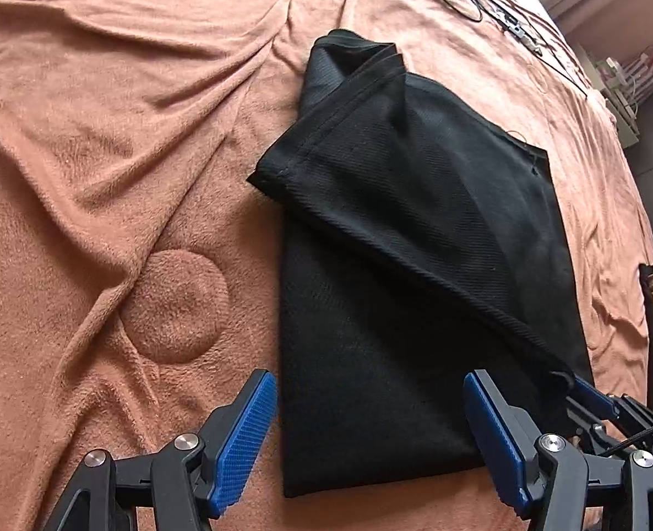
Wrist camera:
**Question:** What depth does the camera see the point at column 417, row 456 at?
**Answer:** I'd estimate 15.1cm.

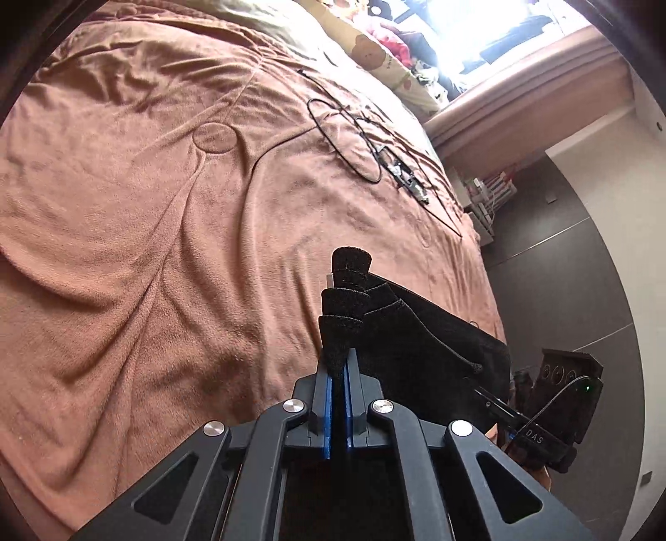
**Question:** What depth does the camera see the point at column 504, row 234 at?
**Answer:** I'd estimate 132.3cm.

